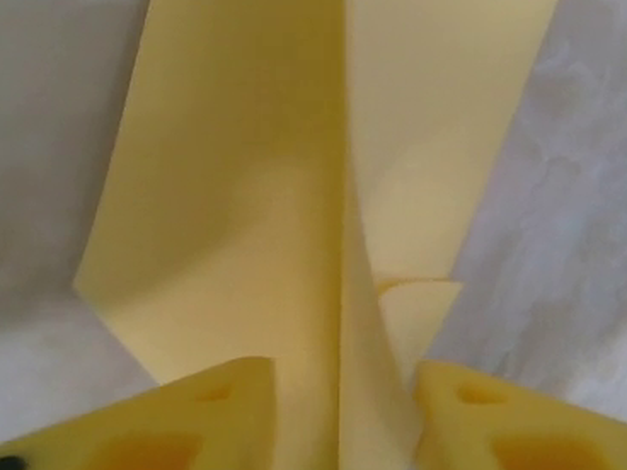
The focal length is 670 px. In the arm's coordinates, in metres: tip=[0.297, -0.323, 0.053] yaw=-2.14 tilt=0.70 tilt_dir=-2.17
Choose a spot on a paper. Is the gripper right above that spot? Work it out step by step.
Paper: at (235, 247)
Where the gripper would land: (221, 276)
Gap right in the image ≈ 0.003 m
Gap up in the image ≈ 0.004 m
Image right, in the arm's axes = (cos(yaw), sin(yaw)) = (cos(-2.14), sin(-2.14)) = (-0.539, -0.842)
Image up, in the arm's axes = (-sin(yaw), cos(yaw)) = (0.842, -0.539)
Move = gap right * image right + gap up * image up = 0.003 * (-0.539, -0.842) + 0.004 * (0.842, -0.539) = (0.002, -0.005) m
New position = tip + move = (0.297, -0.323) + (0.002, -0.005) = (0.299, -0.328) m
Length of the move = sqrt(0.002^2 + (-0.005)^2) = 0.005 m
Lined up (within 0.02 m)? 0.005 < 0.02, so yes
